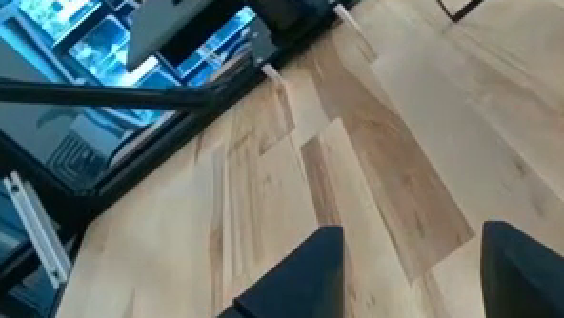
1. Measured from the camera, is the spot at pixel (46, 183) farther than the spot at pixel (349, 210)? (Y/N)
Y
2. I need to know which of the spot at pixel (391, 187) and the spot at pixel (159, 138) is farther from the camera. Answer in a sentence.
It's the spot at pixel (159, 138).
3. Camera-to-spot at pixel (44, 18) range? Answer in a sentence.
The depth is 145.1 inches.
